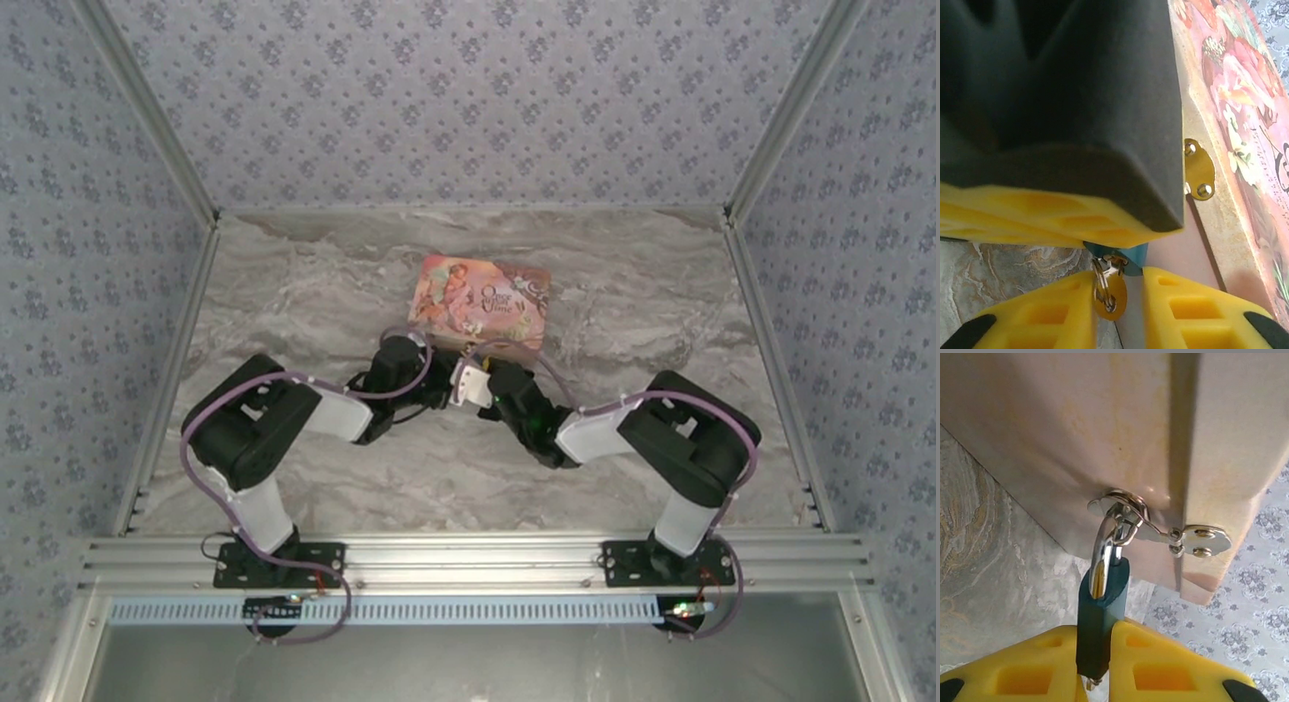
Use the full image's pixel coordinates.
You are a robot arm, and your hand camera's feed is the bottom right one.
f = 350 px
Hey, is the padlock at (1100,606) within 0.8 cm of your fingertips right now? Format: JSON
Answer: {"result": false}
